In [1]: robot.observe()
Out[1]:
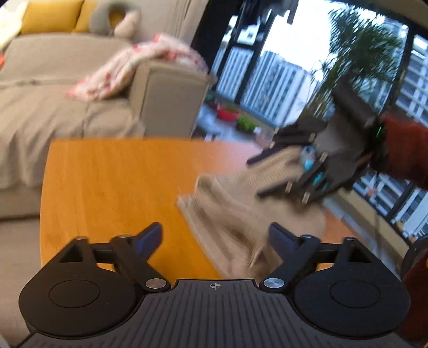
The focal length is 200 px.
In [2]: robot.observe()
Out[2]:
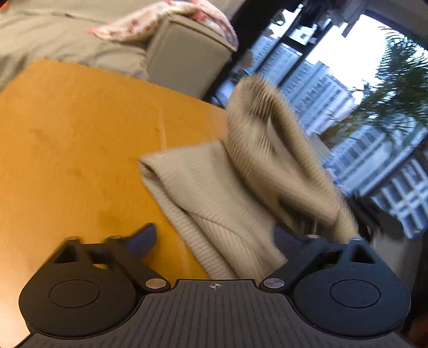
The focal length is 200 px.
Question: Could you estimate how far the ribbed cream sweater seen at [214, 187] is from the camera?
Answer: 185 mm

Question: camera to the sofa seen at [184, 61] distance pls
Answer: 578 mm

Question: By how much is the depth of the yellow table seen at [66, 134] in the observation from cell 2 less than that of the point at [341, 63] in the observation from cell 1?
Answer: 1288 mm

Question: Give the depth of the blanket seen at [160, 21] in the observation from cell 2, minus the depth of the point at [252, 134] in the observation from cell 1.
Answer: -2004 mm

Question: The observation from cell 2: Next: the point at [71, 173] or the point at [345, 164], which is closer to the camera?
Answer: The point at [71, 173]

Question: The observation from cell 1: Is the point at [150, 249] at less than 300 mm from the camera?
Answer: Yes

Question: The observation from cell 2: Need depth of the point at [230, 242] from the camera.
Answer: 154 mm

